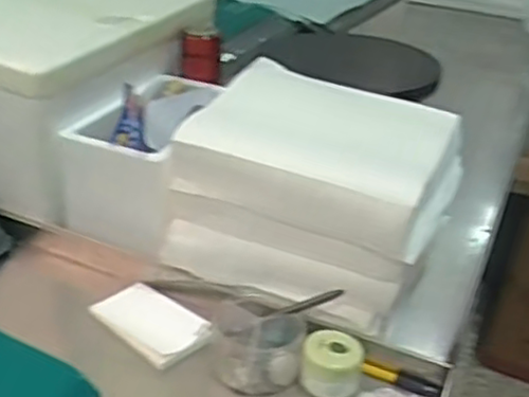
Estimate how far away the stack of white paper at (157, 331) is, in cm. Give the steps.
Edge pixels: (89, 307), (211, 334)
True size ≈ 14.2 cm
Size in pixels = sqrt((211 - 89)^2 + (334 - 307)^2) = 125 px
Focal length ≈ 730 px
Depth = focal length * true size / size in pixels = 730 * 14.2 / 125 = 82.9 cm
